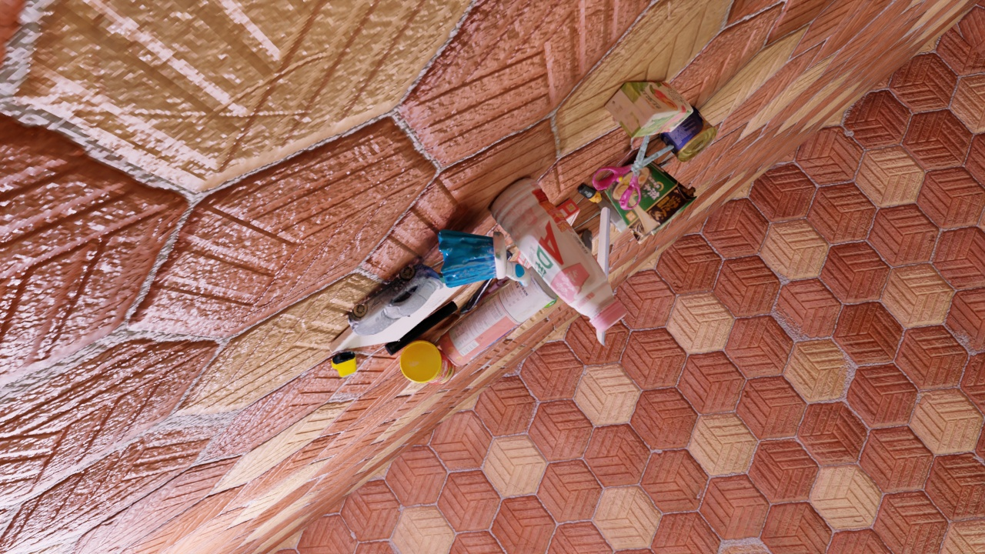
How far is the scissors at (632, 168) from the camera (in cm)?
104.6
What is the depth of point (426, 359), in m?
1.26
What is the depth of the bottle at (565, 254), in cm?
82.4
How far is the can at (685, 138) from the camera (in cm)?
111.4
